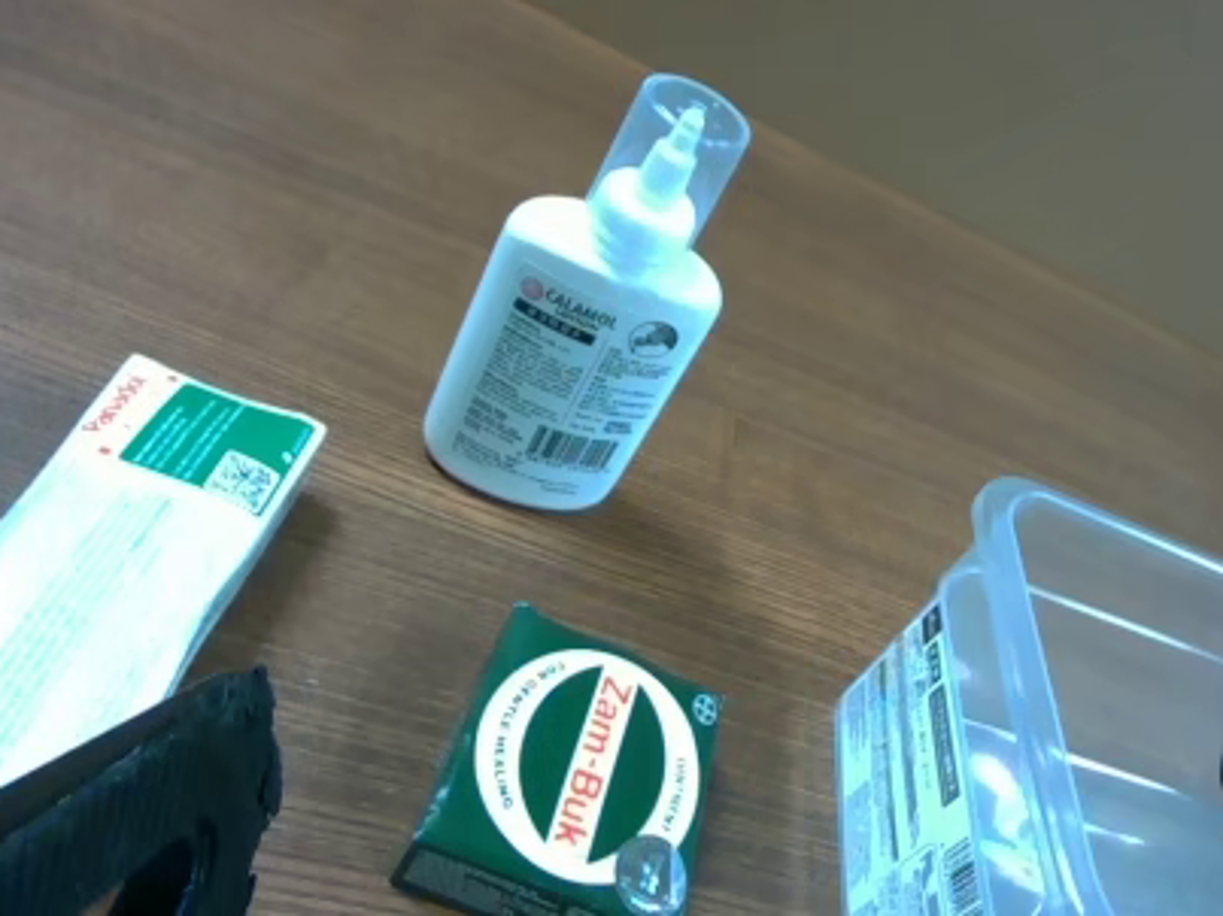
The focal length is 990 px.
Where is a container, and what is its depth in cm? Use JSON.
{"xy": [1097, 602], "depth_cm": 28.6}
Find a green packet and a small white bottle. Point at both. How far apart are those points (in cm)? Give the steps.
Green packet: at (584, 747), depth ≈ 23.4 cm
Small white bottle: at (596, 304), depth ≈ 25.9 cm
Difference across the image ≈ 10.7 cm
Depth difference = 25.9 - 23.4 = 2.5 cm
Total distance = sqrt(difference across the image^2 + depth difference^2) = sqrt(10.7^2 + 2.5^2) = 11.0 cm
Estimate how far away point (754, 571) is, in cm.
34.0
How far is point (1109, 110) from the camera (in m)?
0.608
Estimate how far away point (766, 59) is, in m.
0.594
